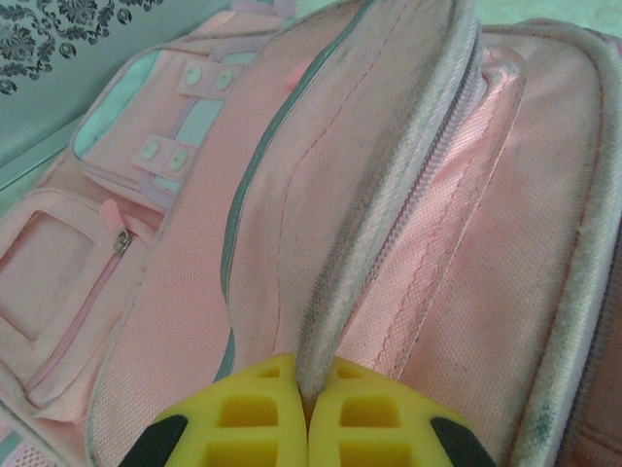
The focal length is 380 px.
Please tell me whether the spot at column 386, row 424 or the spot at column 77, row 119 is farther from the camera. the spot at column 77, row 119
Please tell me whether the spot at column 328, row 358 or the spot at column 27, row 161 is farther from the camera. the spot at column 27, row 161
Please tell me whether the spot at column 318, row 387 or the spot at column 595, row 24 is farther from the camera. the spot at column 595, row 24
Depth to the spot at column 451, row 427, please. ~6.1 centimetres
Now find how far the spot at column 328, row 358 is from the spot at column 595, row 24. ~49.5 centimetres
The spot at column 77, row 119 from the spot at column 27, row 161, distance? ~6.1 centimetres
